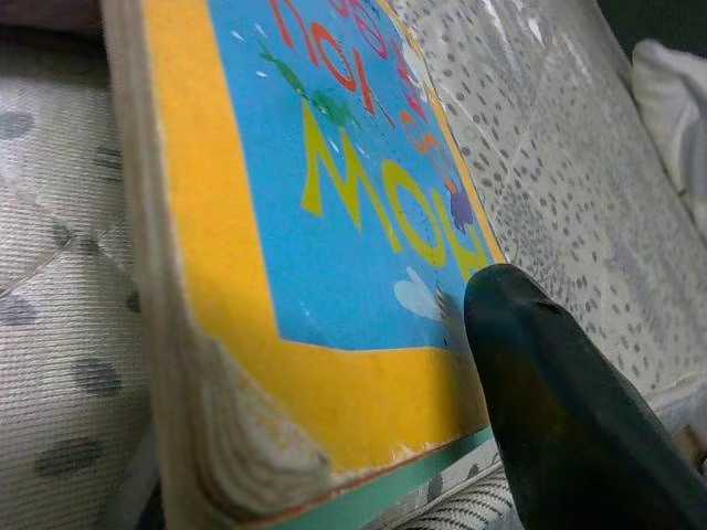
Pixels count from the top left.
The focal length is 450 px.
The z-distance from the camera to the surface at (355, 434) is 6 centimetres.
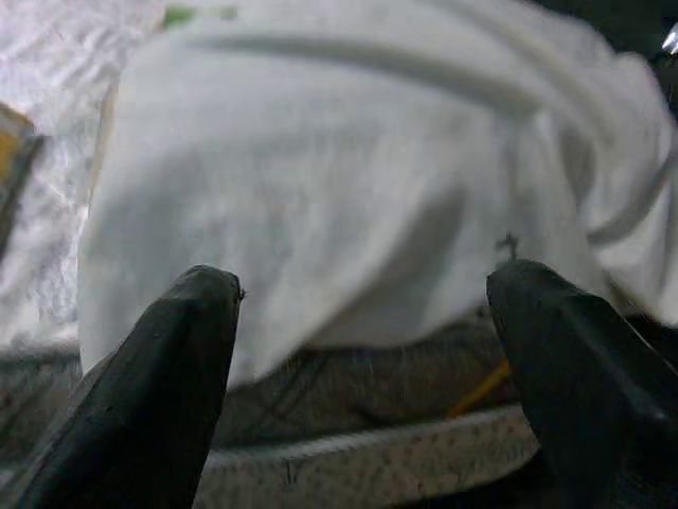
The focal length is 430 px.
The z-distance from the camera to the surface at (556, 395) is 7 centimetres.
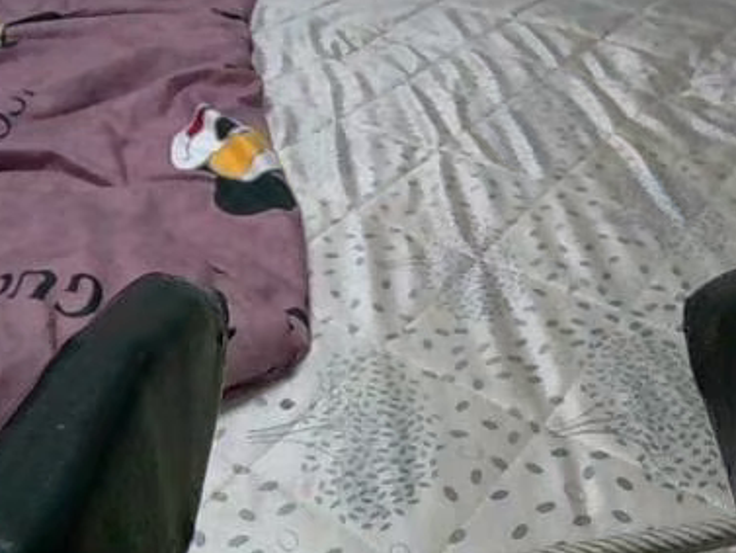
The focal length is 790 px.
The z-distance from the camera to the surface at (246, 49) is 67 centimetres.
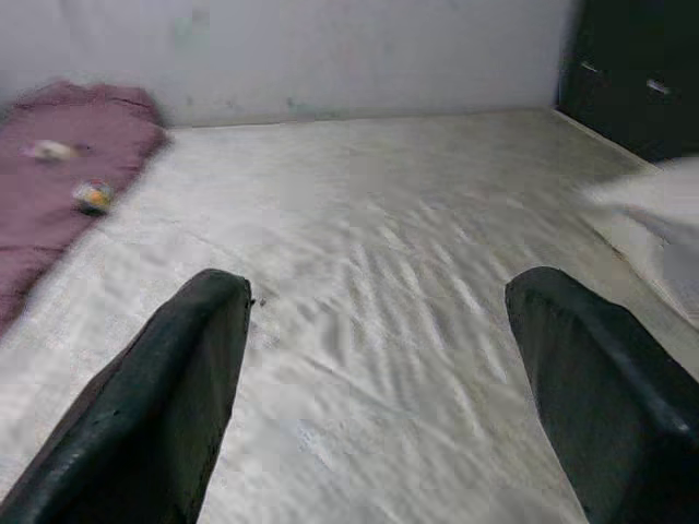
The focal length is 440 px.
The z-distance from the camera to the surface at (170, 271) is 73 centimetres.
